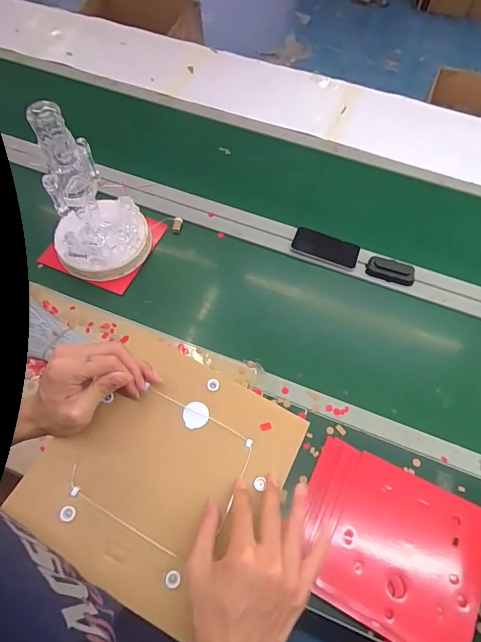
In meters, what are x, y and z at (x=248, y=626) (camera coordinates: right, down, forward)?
(0.006, 0.220, 0.282)

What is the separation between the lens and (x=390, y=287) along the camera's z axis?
2.917 feet

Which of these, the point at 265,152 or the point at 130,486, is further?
the point at 265,152

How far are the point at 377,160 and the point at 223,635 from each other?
113.0cm

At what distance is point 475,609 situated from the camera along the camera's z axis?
581mm

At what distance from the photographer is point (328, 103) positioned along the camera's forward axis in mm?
1195

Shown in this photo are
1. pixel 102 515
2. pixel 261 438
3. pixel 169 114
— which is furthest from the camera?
pixel 169 114

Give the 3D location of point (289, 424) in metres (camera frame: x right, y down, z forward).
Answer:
(0.051, 0.109, 0.413)

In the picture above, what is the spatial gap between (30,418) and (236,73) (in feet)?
4.16

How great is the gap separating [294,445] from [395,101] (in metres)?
1.23

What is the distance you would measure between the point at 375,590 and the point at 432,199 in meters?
0.90

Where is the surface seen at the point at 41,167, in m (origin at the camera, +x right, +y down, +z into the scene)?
(-0.533, -0.412, 1.046)

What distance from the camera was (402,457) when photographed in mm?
720

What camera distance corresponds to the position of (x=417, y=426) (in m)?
0.75

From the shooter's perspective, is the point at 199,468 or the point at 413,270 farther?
the point at 413,270

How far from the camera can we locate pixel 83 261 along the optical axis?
834mm

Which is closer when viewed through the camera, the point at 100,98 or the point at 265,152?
the point at 265,152

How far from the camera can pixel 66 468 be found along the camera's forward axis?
0.37 metres

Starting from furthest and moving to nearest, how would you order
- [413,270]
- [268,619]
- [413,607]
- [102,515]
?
[413,270], [413,607], [102,515], [268,619]

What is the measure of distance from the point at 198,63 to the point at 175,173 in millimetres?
400

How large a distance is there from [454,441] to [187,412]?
1.913 ft

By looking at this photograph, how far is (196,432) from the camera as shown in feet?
1.31

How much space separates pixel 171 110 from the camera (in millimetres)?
1190
